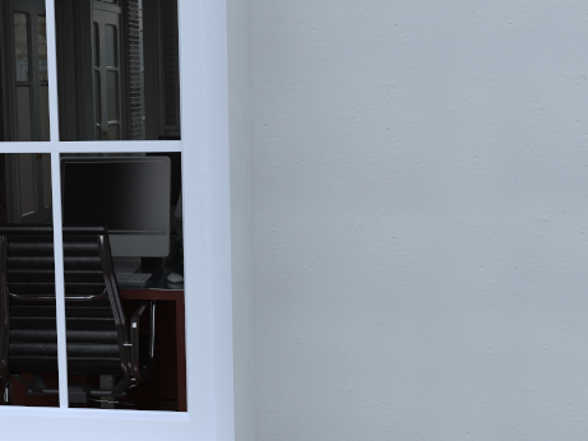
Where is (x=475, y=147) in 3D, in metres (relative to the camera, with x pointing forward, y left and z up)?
(2.30, -0.36, 0.15)

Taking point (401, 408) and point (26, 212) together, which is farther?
point (26, 212)

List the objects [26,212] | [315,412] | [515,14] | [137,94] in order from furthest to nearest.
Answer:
[137,94] > [26,212] > [315,412] > [515,14]

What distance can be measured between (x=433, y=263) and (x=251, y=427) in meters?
0.51

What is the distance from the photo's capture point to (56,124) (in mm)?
2297

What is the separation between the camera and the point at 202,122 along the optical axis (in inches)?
88.1

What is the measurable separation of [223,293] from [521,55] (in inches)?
29.9

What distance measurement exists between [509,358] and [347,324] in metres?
0.34

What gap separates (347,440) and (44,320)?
2100 millimetres

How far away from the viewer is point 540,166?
2291 mm

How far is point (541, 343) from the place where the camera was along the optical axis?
2.34m

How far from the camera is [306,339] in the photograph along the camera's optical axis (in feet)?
7.85

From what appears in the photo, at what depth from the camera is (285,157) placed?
2350 mm

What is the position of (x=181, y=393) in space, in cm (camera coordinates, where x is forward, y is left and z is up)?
(438, 44, -67)

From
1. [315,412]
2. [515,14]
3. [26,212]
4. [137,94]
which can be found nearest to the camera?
[515,14]

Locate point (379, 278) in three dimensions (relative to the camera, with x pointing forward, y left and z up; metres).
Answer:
(2.36, -0.18, -0.12)

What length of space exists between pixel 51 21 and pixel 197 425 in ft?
2.88

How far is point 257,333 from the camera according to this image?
2405 millimetres

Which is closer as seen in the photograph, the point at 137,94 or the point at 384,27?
the point at 384,27

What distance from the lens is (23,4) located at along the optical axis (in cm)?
706

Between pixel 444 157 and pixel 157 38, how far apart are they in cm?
582

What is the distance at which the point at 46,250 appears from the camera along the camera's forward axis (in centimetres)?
410
